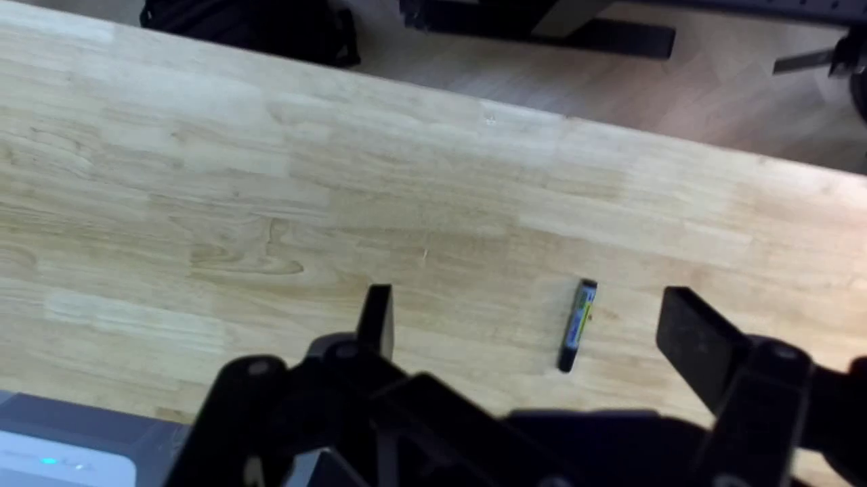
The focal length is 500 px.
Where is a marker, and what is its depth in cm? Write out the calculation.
Position in the image: (578, 325)
Opposite edges: (563, 372), (589, 280)
Size in pixels = sqrt((589 - 563)**2 + (372 - 280)**2) = 96 px
Actual size ~ 12.7 cm
Distance = focal length * actual size / size in pixels = 500 * 12.7 / 96 = 66.1 cm
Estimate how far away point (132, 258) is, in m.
0.640
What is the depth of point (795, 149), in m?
1.293
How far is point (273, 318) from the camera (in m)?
0.653
